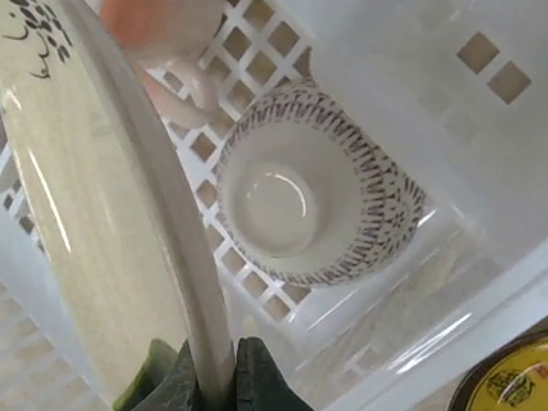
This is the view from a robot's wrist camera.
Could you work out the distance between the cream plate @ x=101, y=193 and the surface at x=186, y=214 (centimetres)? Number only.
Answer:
6.7
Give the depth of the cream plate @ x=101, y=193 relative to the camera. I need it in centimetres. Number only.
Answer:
17.1
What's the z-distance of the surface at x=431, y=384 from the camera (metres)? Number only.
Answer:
0.186
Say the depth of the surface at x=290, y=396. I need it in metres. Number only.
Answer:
0.099
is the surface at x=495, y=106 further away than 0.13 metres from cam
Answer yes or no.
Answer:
Yes.
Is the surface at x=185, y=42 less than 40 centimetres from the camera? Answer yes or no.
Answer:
Yes.
